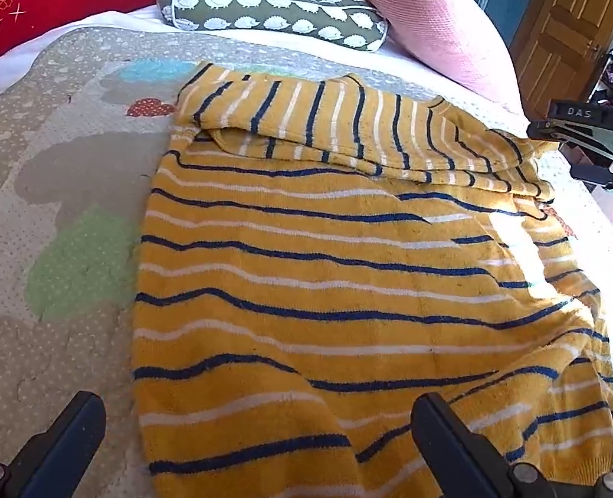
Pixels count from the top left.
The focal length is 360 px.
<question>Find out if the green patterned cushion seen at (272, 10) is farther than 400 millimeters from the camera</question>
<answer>yes</answer>
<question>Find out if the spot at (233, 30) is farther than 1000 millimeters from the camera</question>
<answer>no</answer>
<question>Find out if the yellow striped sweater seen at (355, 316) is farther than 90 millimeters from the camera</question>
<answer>yes</answer>
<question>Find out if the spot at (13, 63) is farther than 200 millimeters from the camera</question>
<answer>yes</answer>
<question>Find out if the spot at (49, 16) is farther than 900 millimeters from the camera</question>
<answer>no</answer>
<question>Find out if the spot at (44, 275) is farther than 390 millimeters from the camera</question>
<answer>no</answer>
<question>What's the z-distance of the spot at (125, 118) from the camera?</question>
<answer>286 millimeters</answer>
